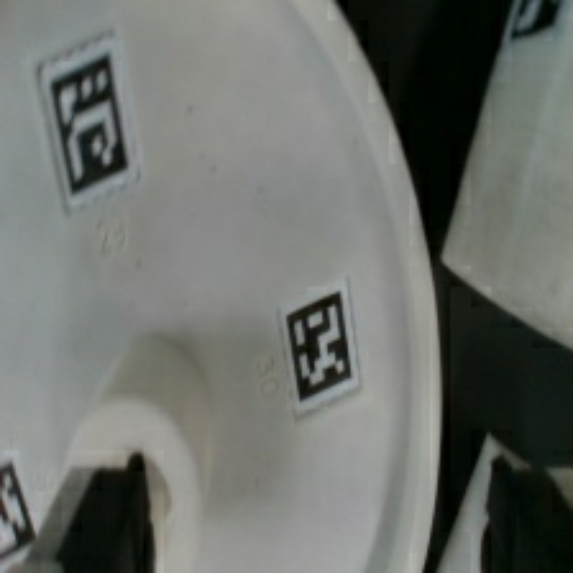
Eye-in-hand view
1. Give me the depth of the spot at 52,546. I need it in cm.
6.7 cm
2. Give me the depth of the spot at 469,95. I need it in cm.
13.7 cm
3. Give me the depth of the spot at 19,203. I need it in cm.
13.3 cm
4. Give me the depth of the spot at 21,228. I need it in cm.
13.4 cm
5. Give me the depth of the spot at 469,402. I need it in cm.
15.6 cm
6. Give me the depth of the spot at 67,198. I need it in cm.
13.4 cm
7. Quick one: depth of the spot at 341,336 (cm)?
14.7 cm
